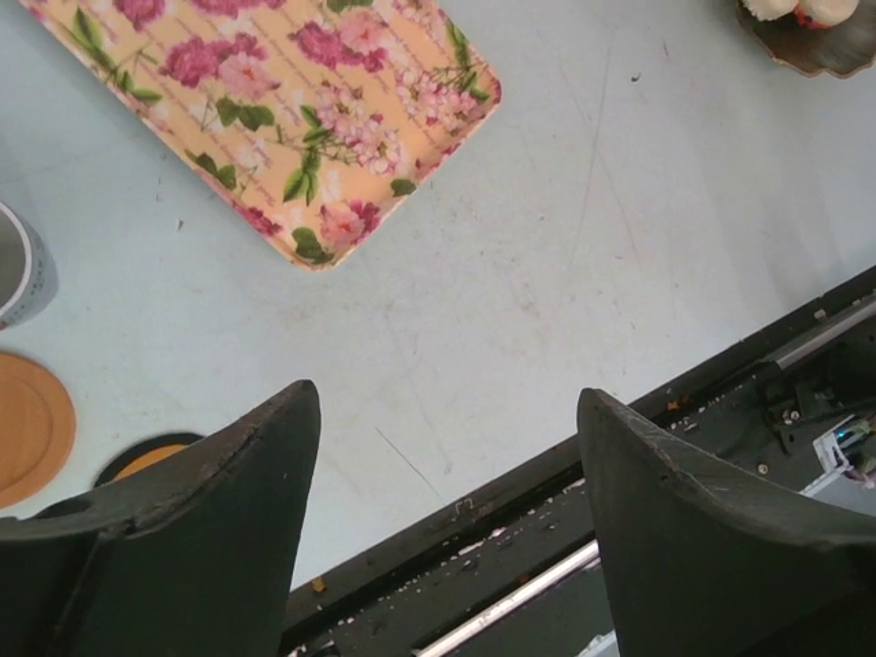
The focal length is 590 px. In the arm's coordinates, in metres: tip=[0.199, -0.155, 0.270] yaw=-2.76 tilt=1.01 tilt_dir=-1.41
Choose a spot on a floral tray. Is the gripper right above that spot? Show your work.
Floral tray: pixel (314, 99)
Where the gripper would land: (316, 389)
Gap right in the picture ≈ -0.007 m
Gap up in the picture ≈ 0.200 m
Picture right, in the arm's axes = (cos(yaw), sin(yaw)) = (cos(-2.76), sin(-2.76)) = (-0.928, -0.372)
Picture up, in the arm's axes = (-sin(yaw), cos(yaw)) = (0.372, -0.928)
Move = gap right * picture right + gap up * picture up = -0.007 * (-0.928, -0.372) + 0.200 * (0.372, -0.928) = (0.081, -0.183) m
New position = tip + move = (0.199, -0.155) + (0.081, -0.183) = (0.280, -0.338) m
Length of the move = sqrt(0.081^2 + (-0.183)^2) = 0.200 m
Lined up (within 0.02 m)? 0.200 >= 0.02, so no
